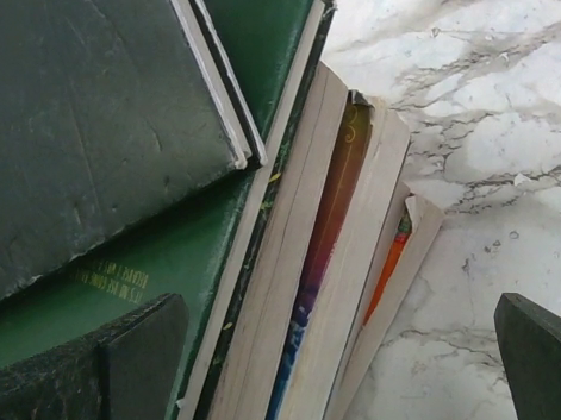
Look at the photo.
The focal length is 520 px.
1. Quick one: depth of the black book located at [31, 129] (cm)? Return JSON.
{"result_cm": 19.0}
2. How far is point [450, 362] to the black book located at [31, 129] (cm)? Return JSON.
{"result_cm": 25.6}
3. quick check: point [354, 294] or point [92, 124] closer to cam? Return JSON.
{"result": "point [92, 124]"}
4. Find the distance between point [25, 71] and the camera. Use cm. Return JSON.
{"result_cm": 18.8}
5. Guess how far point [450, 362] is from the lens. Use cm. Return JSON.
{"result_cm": 31.0}
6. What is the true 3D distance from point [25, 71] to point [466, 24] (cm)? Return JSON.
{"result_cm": 29.5}
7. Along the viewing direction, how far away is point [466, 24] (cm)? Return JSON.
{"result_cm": 36.6}
